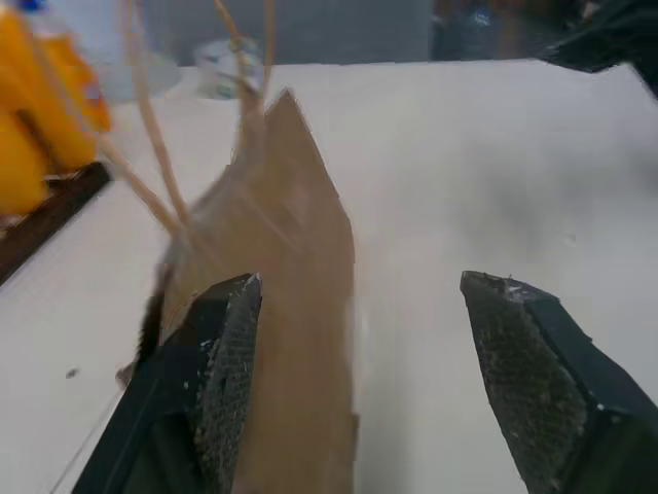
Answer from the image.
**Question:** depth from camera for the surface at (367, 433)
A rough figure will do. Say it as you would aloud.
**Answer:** twenty-one centimetres

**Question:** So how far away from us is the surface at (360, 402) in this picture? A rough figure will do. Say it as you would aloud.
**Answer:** twenty-two centimetres

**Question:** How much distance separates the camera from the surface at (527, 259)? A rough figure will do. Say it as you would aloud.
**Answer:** twenty-eight centimetres

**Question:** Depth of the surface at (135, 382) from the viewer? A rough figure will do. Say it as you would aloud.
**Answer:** six centimetres

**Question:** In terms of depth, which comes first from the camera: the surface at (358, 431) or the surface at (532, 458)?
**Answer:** the surface at (532, 458)

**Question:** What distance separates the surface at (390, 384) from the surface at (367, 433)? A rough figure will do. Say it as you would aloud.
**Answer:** three centimetres

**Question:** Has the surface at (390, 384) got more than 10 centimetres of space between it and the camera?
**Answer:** yes

